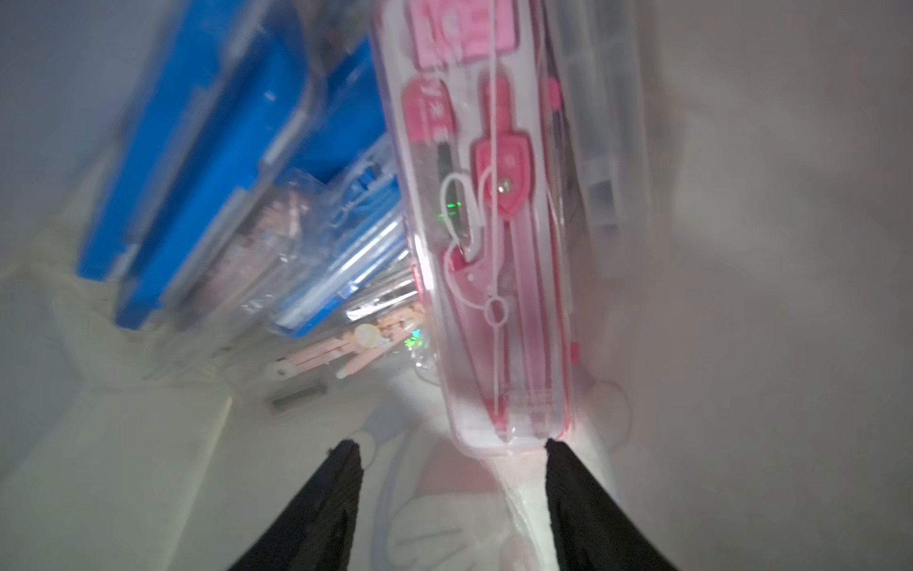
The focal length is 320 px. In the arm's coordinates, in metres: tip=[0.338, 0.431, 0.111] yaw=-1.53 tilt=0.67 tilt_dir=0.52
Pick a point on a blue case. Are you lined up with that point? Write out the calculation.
Blue case: at (258, 123)
Where the gripper would land, going straight down: (477, 435)
Gap right in the image ≈ -0.058 m
Gap up in the image ≈ 0.096 m
Image right, in the arm's axes = (cos(yaw), sin(yaw)) = (cos(-1.53), sin(-1.53)) = (0.041, -0.999)
Image up, in the arm's axes = (-sin(yaw), cos(yaw)) = (0.999, 0.041)
Move = gap right × image right + gap up × image up = -0.058 × (0.041, -0.999) + 0.096 × (0.999, 0.041) = (0.094, 0.062) m
Goal = tip + move = (0.338, 0.431) + (0.094, 0.062) = (0.432, 0.493) m
Distance to move = √(0.094² + 0.062²) = 0.113 m
Lined up (within 0.02 m)? 0.113 ≥ 0.02, so no
